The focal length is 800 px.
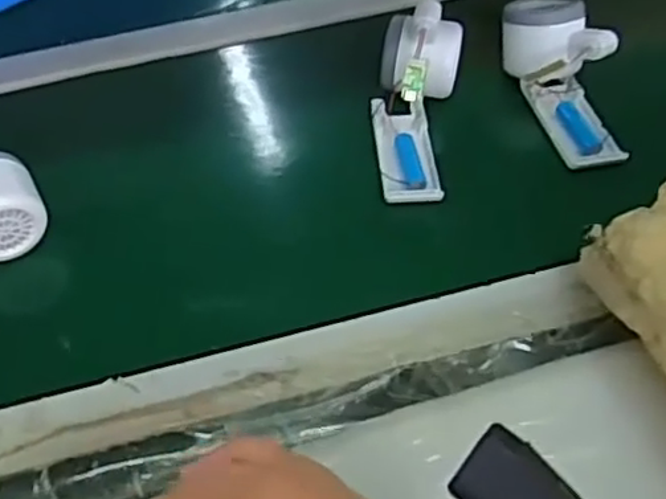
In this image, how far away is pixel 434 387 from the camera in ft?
1.522

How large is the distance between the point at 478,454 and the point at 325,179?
33.4cm

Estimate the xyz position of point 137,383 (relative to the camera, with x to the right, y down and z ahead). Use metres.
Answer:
(-0.115, 0.078, 0.462)

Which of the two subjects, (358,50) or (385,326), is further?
(358,50)

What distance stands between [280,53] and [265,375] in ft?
1.029

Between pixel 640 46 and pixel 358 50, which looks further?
pixel 640 46

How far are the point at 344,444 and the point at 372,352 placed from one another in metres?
0.068

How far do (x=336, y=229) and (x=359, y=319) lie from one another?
114 millimetres

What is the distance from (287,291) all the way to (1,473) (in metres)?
0.222

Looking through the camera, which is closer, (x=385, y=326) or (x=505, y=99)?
(x=385, y=326)

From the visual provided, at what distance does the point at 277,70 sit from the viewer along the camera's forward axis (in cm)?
66.2

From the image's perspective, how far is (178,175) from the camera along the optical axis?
62.5 cm

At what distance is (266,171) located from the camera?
0.625 meters

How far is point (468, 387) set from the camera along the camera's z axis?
0.465 meters

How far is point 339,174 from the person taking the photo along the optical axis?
0.621 meters

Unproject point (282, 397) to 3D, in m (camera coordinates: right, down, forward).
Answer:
(-0.030, 0.085, 0.460)

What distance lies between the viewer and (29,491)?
421mm

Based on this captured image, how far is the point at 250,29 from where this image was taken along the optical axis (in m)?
0.685

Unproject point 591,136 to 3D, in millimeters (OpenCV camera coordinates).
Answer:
(183, -81, 590)

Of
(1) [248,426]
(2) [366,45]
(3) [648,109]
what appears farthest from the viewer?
(3) [648,109]

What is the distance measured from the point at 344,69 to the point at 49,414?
14.59 inches

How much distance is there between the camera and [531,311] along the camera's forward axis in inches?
19.71

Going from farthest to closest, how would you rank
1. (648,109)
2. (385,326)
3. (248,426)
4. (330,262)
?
(648,109) → (330,262) → (385,326) → (248,426)
